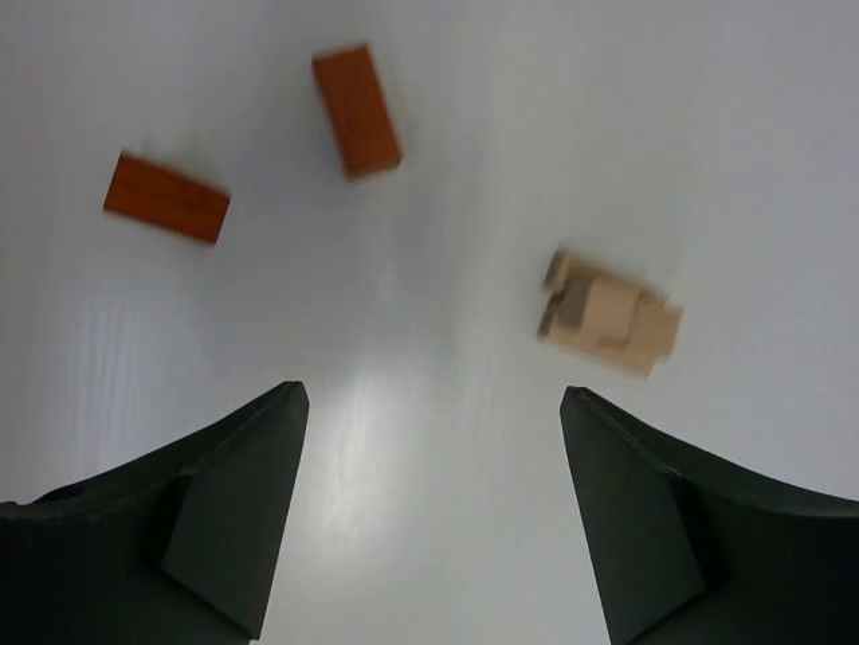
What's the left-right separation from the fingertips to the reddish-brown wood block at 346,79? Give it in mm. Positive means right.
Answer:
-41
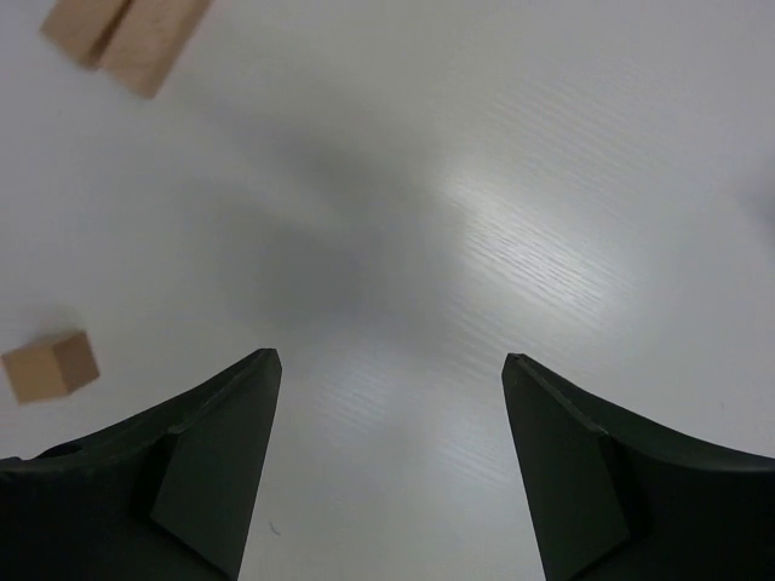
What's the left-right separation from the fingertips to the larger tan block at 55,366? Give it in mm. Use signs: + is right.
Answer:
-185
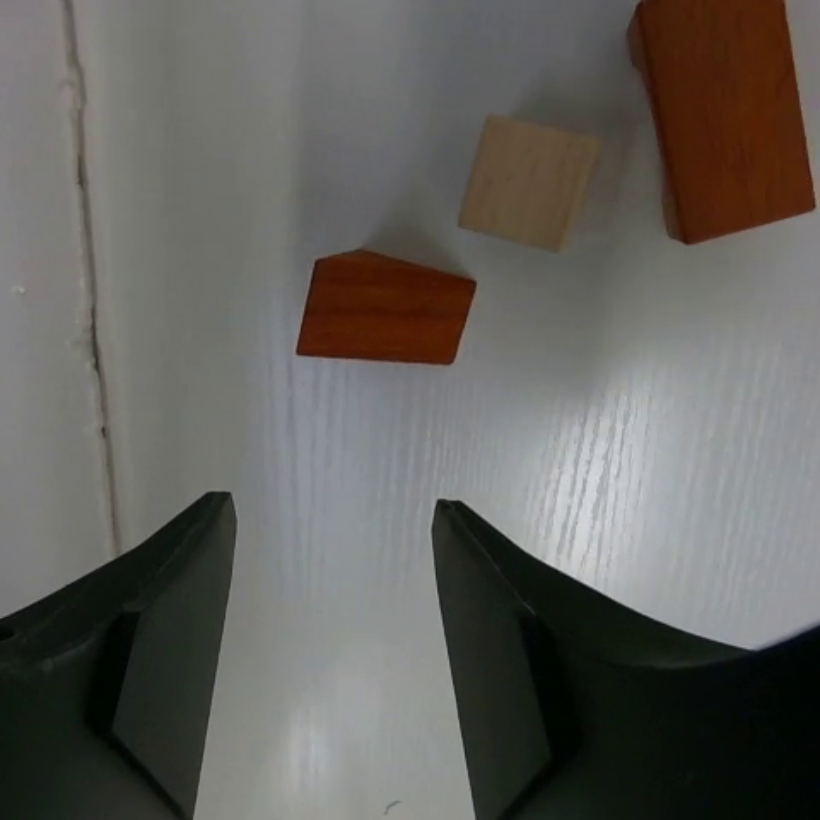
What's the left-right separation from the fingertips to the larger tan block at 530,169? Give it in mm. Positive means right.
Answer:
53
